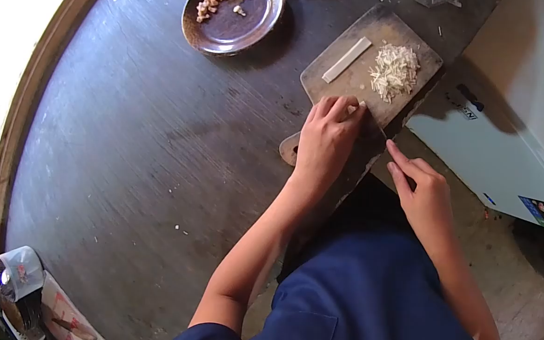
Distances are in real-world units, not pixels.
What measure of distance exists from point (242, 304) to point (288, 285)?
0.274 ft

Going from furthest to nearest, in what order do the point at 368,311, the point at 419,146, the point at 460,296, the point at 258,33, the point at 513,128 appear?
the point at 419,146
the point at 513,128
the point at 258,33
the point at 460,296
the point at 368,311

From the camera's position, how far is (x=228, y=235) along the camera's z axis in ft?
1.673

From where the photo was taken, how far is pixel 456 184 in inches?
51.40

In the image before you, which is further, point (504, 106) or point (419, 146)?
point (419, 146)

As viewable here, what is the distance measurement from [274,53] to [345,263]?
36.4 centimetres

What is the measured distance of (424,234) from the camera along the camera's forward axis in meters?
0.345

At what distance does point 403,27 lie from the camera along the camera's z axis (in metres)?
0.419

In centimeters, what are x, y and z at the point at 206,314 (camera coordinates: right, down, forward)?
(-10.1, 20.4, 36.7)

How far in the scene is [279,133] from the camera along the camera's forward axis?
1.576ft

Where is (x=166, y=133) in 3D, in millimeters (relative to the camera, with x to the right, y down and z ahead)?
(-202, -68, 517)

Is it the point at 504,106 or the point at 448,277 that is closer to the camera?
the point at 448,277

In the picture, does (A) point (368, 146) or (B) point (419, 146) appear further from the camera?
(B) point (419, 146)

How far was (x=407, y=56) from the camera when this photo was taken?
415 mm

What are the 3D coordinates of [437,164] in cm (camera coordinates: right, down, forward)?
(86.8, -3.5, 133.4)

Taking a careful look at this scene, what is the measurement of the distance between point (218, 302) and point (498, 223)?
1.638m

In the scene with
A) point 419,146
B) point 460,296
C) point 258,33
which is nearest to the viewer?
point 460,296

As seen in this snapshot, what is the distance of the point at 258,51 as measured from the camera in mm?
478

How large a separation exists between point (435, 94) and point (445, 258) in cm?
63.9

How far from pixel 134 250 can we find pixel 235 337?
328 mm

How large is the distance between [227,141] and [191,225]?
173mm

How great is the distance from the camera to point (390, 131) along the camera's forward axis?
44.7cm

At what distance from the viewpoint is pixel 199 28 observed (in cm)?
48.2
